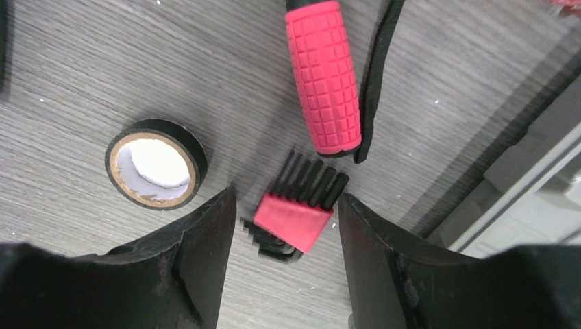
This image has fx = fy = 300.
Nudging the black tape roll @ x=154, y=133 sideways with fingers on its left side in the camera's view: toward the gripper or away from the gripper?
Answer:
toward the gripper
Of the two ends of the x-interval covering the black tape roll @ x=154, y=133 and the red screwdriver handle @ x=315, y=27, which, right or left, is set by the red screwdriver handle @ x=315, y=27?
Answer:
right
